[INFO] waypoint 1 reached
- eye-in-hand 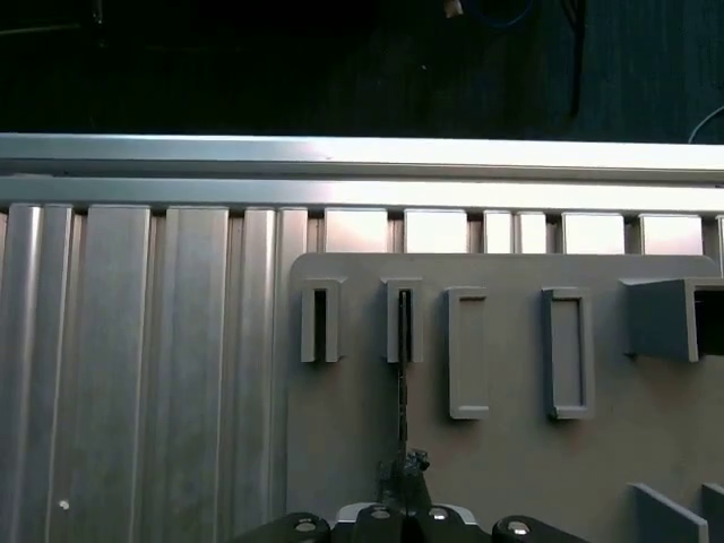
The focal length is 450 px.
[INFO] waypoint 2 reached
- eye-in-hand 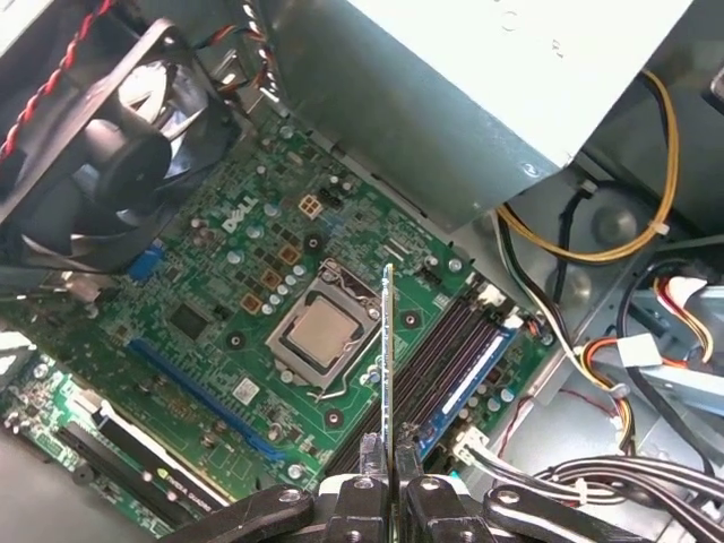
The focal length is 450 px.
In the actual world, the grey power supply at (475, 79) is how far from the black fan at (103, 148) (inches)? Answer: 5.0 in
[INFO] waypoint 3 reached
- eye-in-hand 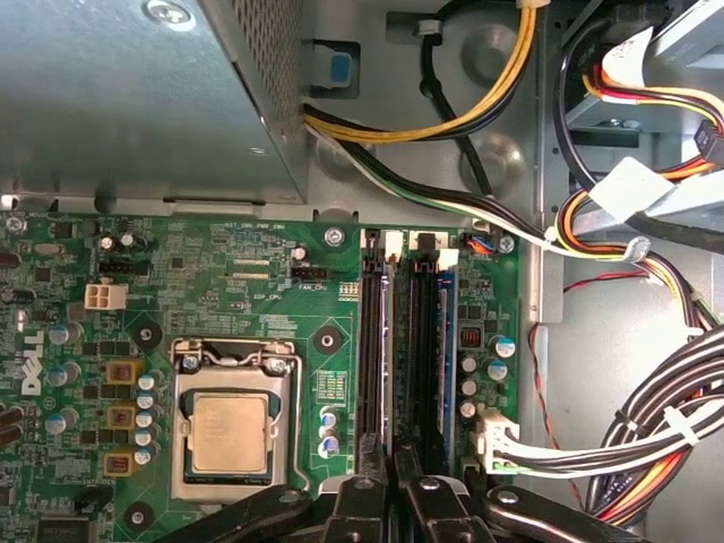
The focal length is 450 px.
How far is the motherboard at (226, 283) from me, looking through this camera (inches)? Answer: 7.4 in
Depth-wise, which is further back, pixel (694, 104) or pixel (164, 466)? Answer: pixel (164, 466)
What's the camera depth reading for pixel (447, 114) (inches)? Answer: 7.9 in
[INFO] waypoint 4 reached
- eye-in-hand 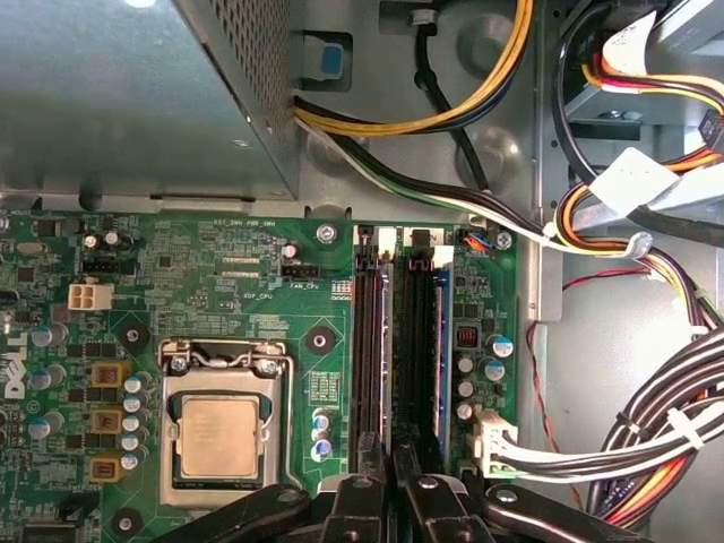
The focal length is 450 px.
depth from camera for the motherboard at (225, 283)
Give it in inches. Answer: 7.2 in
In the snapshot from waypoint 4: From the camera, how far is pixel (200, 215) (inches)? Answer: 7.2 in
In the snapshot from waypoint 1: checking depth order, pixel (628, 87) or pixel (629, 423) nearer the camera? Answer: pixel (629, 423)
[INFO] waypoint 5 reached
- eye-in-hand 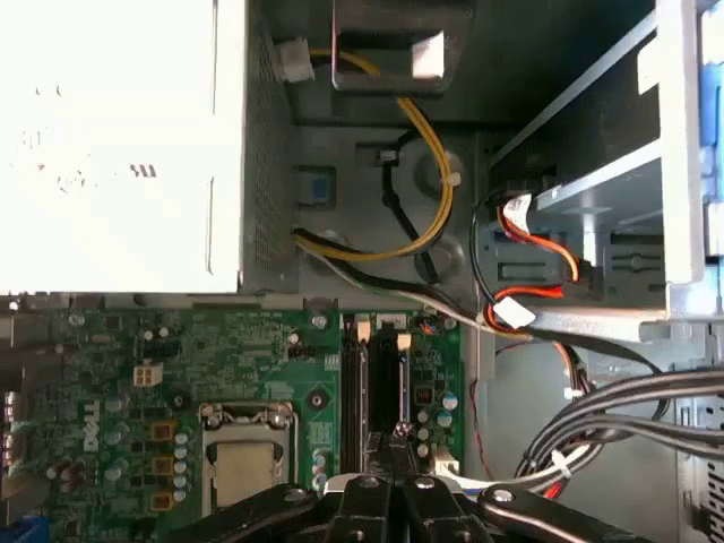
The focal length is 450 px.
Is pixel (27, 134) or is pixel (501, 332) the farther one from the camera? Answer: pixel (501, 332)
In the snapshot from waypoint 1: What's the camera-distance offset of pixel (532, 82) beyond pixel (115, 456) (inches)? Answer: 31.7 in
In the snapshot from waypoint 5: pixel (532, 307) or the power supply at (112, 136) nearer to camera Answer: the power supply at (112, 136)
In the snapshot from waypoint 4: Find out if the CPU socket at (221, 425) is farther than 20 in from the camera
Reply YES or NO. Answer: NO
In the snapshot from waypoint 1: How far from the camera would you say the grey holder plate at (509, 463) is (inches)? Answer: 8.2 in
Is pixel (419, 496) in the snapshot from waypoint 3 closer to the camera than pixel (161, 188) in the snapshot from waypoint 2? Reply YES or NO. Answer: YES
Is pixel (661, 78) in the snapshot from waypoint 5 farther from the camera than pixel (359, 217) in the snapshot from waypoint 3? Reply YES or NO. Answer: NO
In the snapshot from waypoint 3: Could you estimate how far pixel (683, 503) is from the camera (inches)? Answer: 8.4 in
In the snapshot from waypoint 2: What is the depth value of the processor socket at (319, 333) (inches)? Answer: 10.5 in
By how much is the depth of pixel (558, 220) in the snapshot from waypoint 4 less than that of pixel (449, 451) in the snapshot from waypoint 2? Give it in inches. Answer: 3.7 in
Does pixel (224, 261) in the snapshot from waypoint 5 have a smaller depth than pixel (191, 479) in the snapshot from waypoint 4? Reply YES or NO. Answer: YES
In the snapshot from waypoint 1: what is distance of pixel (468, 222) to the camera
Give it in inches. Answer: 8.8 in
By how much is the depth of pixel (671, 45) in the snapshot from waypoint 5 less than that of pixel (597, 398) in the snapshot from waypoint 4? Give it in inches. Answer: 3.4 in
